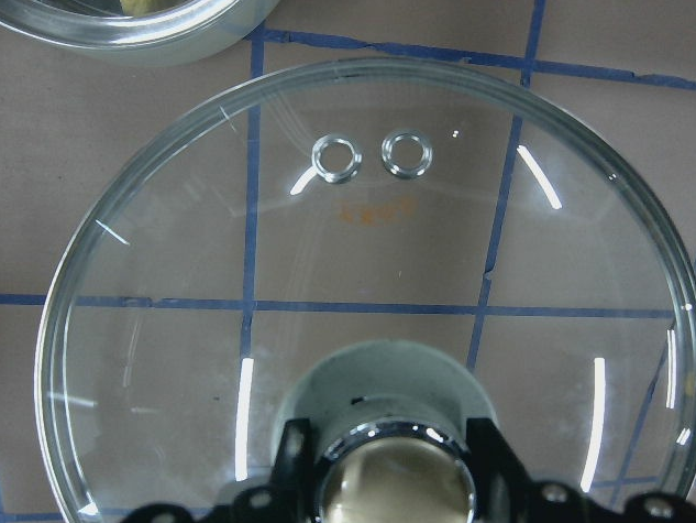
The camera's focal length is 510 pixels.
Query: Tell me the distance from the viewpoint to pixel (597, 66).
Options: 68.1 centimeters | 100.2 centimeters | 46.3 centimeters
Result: 46.3 centimeters
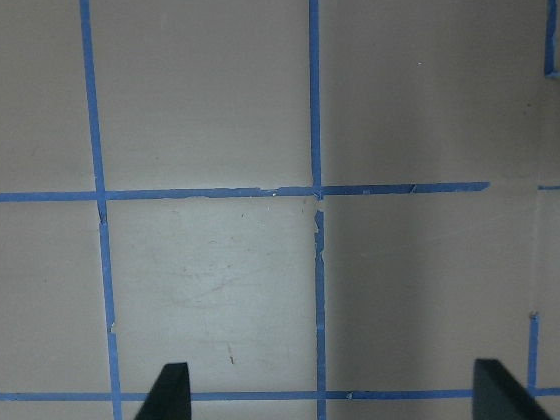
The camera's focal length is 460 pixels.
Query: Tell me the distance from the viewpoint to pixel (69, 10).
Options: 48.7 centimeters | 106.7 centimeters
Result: 48.7 centimeters
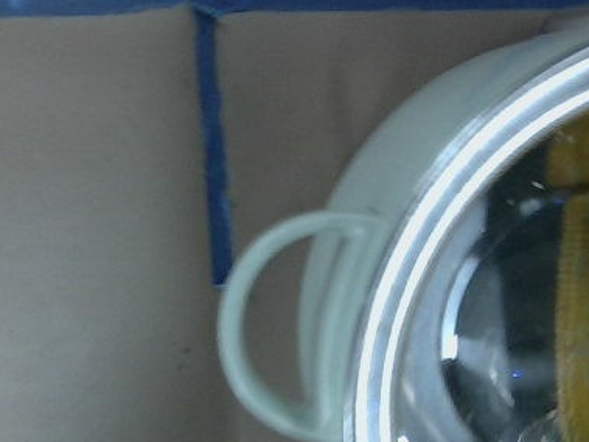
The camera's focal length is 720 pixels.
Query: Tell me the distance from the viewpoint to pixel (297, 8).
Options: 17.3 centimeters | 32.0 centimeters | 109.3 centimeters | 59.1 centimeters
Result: 32.0 centimeters
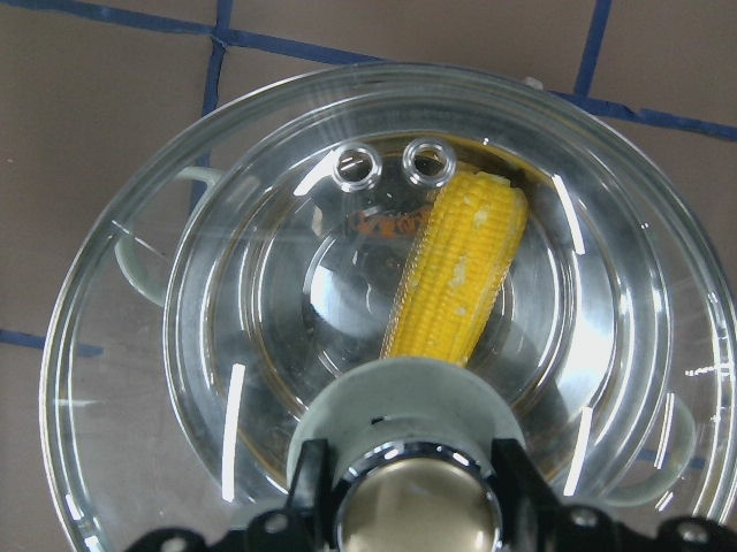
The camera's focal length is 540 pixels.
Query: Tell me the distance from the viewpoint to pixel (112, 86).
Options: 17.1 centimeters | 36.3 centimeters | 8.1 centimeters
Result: 36.3 centimeters
